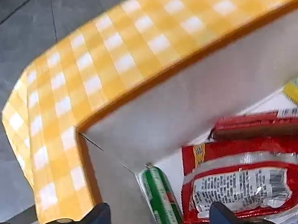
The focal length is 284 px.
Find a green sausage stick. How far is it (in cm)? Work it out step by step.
Position in the image: (161, 203)
Opposite edges: (150, 205), (174, 197)
Size in pixels = √((174 - 150)² + (205 - 197)²) = 25 px
Physical size ≈ 2.4 cm
Distance from the camera = focal length × physical size / size in pixels = 284 × 2.4 / 25 = 27.3 cm
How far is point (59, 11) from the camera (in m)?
1.436
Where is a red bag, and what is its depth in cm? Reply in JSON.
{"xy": [242, 187], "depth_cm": 22.1}
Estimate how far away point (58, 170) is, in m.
0.354
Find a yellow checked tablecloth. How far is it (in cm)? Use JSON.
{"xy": [158, 31], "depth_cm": 39.8}
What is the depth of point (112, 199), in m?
0.211
